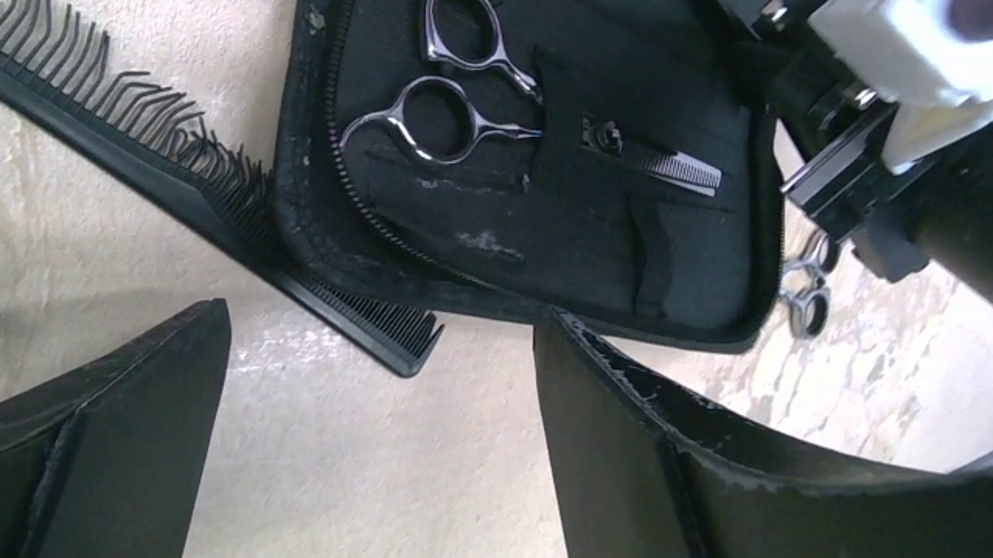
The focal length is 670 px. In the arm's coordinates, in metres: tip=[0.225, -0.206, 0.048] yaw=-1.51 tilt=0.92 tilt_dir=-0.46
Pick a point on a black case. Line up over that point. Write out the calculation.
Black case: pixel (521, 230)
Going straight down, the gripper lands at: (313, 292)
Error right in the image ≈ 0.065 m
Error up in the image ≈ 0.013 m
Image right, in the arm's axes = (cos(yaw), sin(yaw)) = (cos(-1.51), sin(-1.51)) = (0.061, -0.998)
Image up, in the arm's axes = (-sin(yaw), cos(yaw)) = (0.998, 0.061)
Move = error right × image right + error up × image up = 0.065 × (0.061, -0.998) + 0.013 × (0.998, 0.061) = (0.017, -0.064) m
New position = tip + move = (0.225, -0.206) + (0.017, -0.064) = (0.242, -0.270) m
Length of the move = √(0.017² + (-0.064)²) = 0.066 m
Lined up before moving (within 0.02 m)? 0.066 ≥ 0.02, so no
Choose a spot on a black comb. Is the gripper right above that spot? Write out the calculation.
Black comb: pixel (27, 48)
Going straight down, the gripper lands at: (313, 292)
Error right in the image ≈ -0.064 m
Error up in the image ≈ 0.058 m
Image right, in the arm's axes = (cos(yaw), sin(yaw)) = (cos(-1.51), sin(-1.51)) = (0.061, -0.998)
Image up, in the arm's axes = (-sin(yaw), cos(yaw)) = (0.998, 0.061)
Move = error right × image right + error up × image up = -0.064 × (0.061, -0.998) + 0.058 × (0.998, 0.061) = (0.054, 0.067) m
New position = tip + move = (0.225, -0.206) + (0.054, 0.067) = (0.279, -0.139) m
Length of the move = √(0.054² + 0.067²) = 0.086 m
Lined up (within 0.02 m)? 0.086 ≥ 0.02, so no
